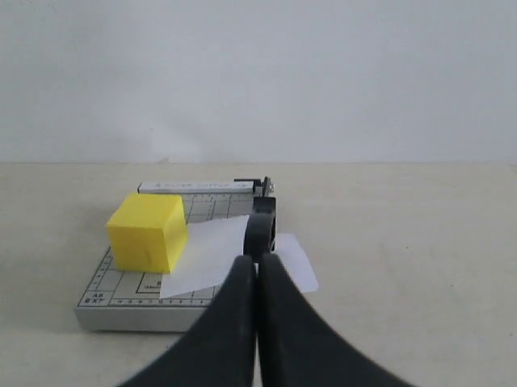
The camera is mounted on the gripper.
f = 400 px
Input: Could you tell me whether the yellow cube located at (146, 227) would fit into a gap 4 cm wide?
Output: No.
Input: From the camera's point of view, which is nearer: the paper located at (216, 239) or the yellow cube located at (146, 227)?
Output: The yellow cube.
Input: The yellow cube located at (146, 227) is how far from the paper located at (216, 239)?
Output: 10 cm.
